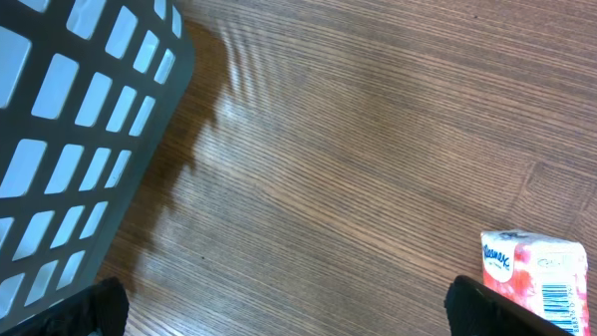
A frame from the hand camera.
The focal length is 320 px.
How far left/right, up/down and in/out from the fingertips is the barcode, in centimetres? Tell me briefly. 13.5 cm right, 5.4 cm down and 4.5 cm forward in the gripper frame.
Please find the distance between the crinkled red snack packet and the gripper's fingertips. (Unit: centimetres) Tell me briefly. The gap is 14.3 cm.
